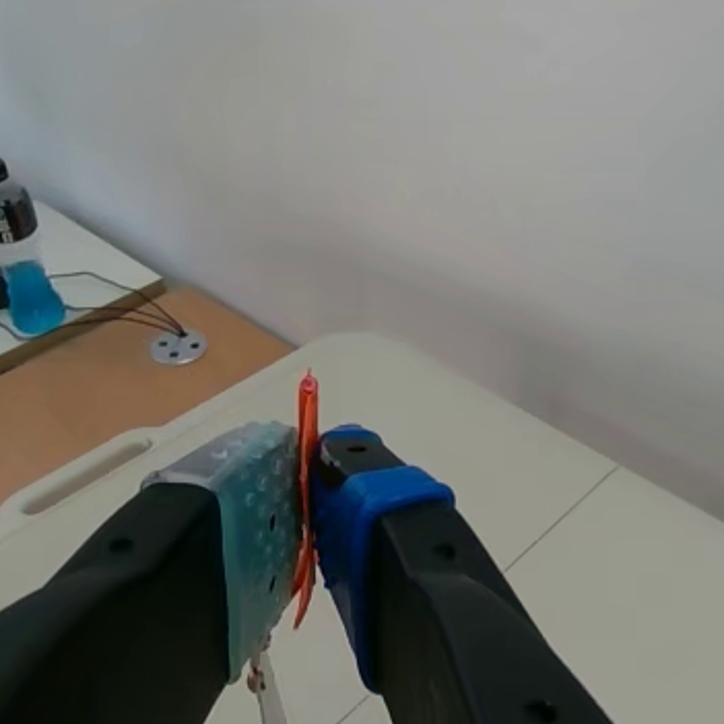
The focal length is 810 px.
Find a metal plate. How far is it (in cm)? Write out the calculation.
Pixel: (170, 349)
Edge pixels: (151, 346), (205, 346)
Span in the image = 205 - 151 = 54 px
Real span: about 7.1 cm
Depth = focal length * real span / span in the image = 810 * 7.1 / 54 = 106.5 cm
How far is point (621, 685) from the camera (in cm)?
46.5
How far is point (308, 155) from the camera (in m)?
0.860
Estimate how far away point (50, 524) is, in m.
0.549
